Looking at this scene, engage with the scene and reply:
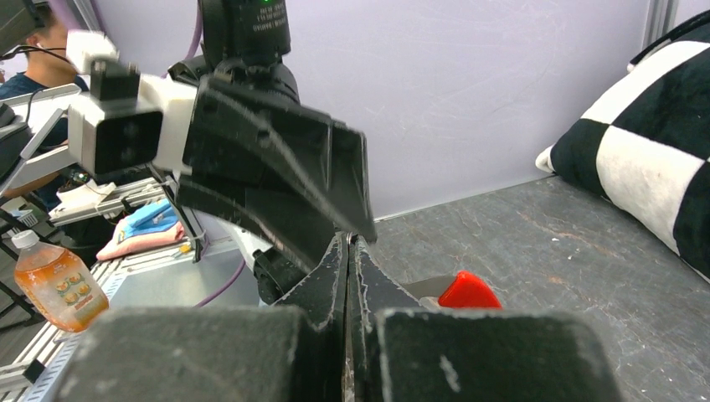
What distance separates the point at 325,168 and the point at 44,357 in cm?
73.9

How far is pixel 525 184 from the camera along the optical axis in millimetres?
750

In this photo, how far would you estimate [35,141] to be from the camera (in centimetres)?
43.4

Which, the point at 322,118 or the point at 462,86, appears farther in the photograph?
the point at 462,86

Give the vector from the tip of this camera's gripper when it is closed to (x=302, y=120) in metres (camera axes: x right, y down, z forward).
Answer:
(-0.028, -0.065, 0.065)

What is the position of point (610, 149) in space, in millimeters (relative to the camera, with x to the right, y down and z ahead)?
(388, -79, 541)

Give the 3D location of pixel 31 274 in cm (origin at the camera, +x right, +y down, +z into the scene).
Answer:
(-53.4, 12.0, 59.6)

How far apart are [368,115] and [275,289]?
16.45 inches

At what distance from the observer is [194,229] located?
806 mm

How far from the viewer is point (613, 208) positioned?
623mm

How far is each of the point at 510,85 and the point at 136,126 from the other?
0.72 metres

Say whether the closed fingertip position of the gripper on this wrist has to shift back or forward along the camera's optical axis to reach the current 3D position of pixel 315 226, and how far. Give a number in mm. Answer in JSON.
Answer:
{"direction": "forward", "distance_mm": 87}

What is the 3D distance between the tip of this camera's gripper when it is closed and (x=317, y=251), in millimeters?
74

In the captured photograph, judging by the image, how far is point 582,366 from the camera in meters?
0.03

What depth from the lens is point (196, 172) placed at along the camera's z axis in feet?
0.75

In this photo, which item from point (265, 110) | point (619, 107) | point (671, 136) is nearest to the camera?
point (265, 110)

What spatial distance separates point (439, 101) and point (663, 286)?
1.554 feet

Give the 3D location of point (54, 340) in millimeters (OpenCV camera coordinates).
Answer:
(-552, 256, 664)

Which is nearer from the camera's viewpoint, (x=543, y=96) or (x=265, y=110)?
(x=265, y=110)

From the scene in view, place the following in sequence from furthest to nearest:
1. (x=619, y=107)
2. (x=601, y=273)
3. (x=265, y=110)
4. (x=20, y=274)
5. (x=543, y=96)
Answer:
(x=543, y=96)
(x=20, y=274)
(x=619, y=107)
(x=601, y=273)
(x=265, y=110)

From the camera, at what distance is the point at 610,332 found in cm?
43.8

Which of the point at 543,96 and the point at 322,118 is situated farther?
the point at 543,96

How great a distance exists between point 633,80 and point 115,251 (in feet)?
3.68

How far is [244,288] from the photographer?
2.210ft

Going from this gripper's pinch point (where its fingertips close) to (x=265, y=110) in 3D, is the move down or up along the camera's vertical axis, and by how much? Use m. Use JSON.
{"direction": "up", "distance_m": 0.069}

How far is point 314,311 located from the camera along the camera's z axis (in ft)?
0.25

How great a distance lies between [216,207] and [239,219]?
0.054ft
